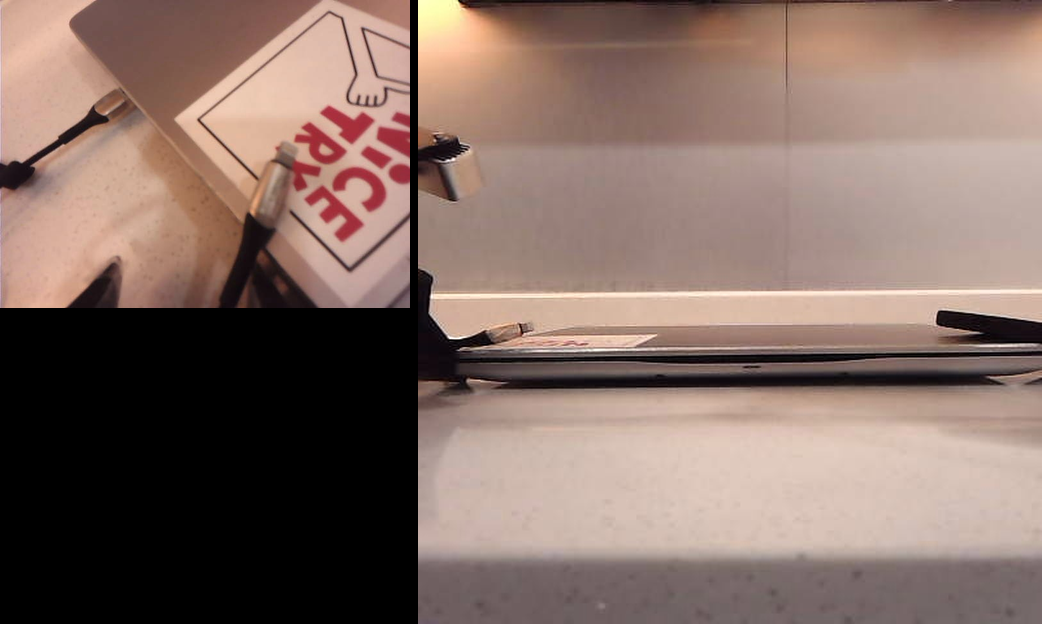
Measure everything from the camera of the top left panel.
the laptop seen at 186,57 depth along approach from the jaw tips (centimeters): 8.4
